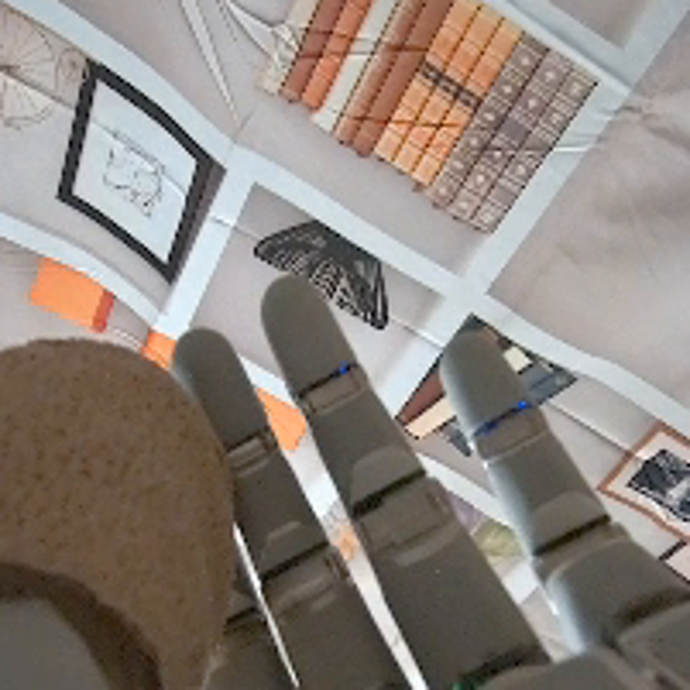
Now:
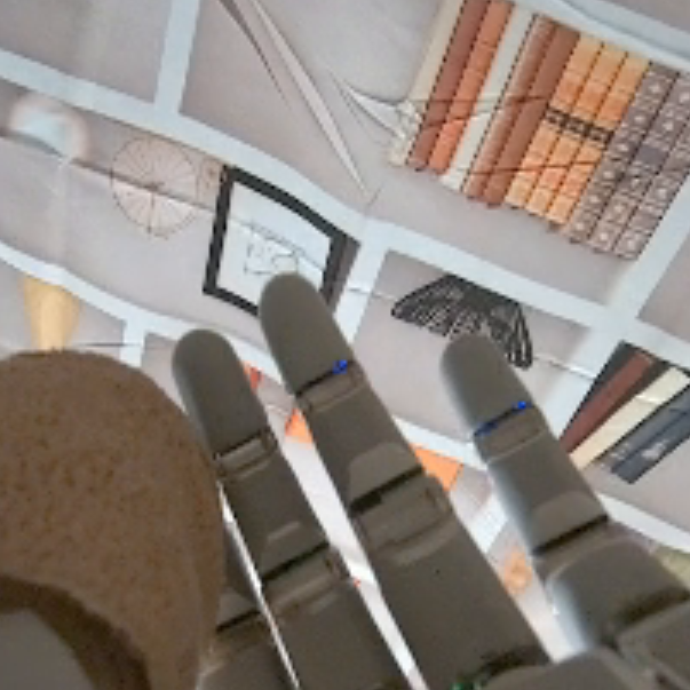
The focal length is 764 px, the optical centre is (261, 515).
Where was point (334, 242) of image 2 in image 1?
[200, 164]
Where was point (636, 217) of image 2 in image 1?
[495, 191]
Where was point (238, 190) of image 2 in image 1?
[101, 90]
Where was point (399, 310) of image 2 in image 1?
[262, 250]
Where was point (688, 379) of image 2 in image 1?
[527, 360]
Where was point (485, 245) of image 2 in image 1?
[351, 195]
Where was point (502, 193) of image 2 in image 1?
[372, 143]
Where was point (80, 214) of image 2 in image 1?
out of view
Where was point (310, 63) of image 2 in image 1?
out of view
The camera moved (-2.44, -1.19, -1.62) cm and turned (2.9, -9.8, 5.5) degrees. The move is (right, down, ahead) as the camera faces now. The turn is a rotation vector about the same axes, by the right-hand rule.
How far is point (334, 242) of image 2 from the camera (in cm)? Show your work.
Match in image 1: (200, 164)
Lens distortion: small, but non-square pixels can throw off triangulation
Depth by eye ~ 56.6 cm
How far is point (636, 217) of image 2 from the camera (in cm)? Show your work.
Match in image 1: (495, 191)
Lens distortion: small, but non-square pixels can throw off triangulation
Depth by eye ~ 51.4 cm
